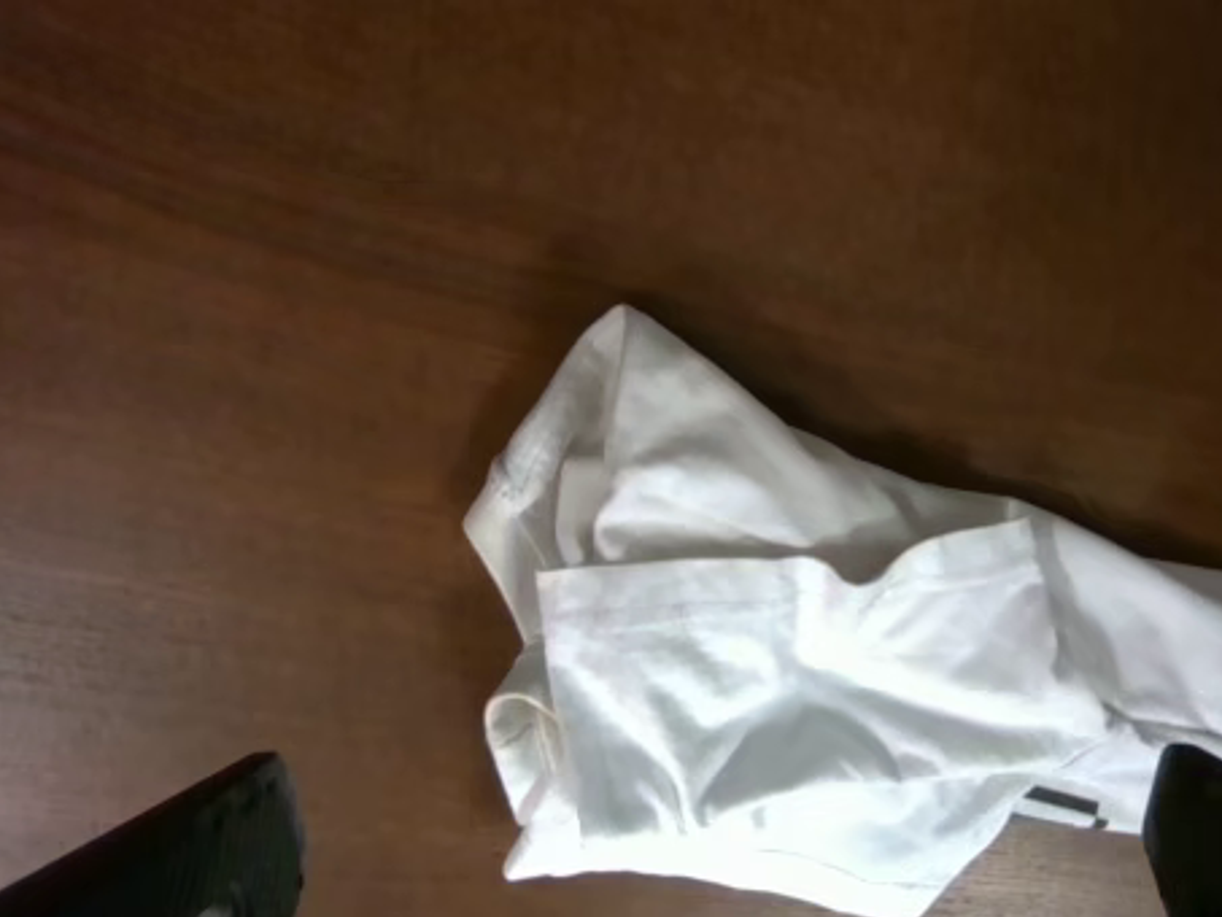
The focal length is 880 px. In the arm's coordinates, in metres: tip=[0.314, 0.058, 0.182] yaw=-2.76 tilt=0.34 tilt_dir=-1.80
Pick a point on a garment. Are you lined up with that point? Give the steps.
Garment: pixel (783, 705)
Going straight down, the gripper lands at: (616, 509)
Gap right in the picture ≈ 0.053 m
Gap up in the picture ≈ -0.069 m
Picture right, in the arm's axes = (cos(yaw), sin(yaw)) = (cos(-2.76), sin(-2.76)) = (-0.928, -0.372)
Picture up, in the arm's axes = (-sin(yaw), cos(yaw)) = (0.372, -0.928)
Move = gap right × picture right + gap up × picture up = 0.053 × (-0.928, -0.372) + (-0.069) × (0.372, -0.928) = (-0.075, 0.044) m
Goal = tip + move = (0.314, 0.058) + (-0.075, 0.044) = (0.239, 0.102) m
Distance to move = √((-0.075)² + 0.044²) = 0.087 m
Lined up (within 0.02 m)? 0.087 ≥ 0.02, so no
